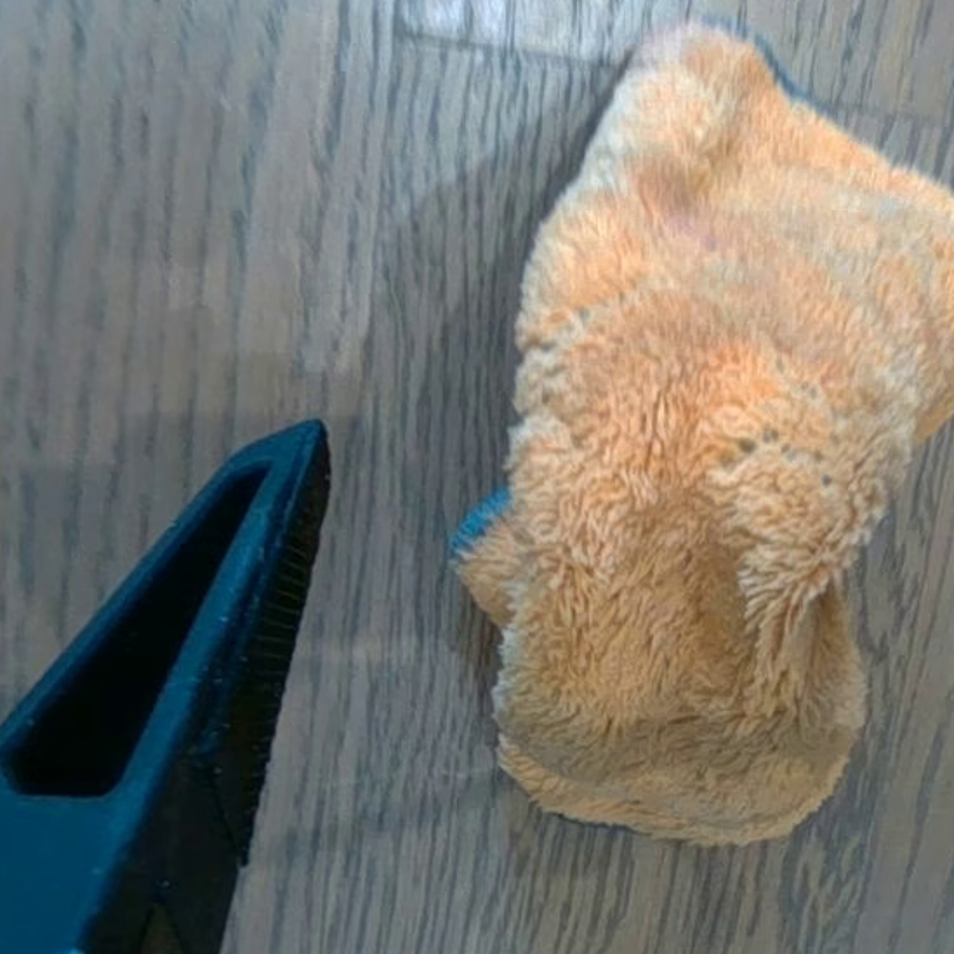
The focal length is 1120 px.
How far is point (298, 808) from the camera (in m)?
0.243
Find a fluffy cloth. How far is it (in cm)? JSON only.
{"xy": [730, 449], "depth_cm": 16.7}
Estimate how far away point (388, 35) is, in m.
0.217
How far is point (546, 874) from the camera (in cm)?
25.8
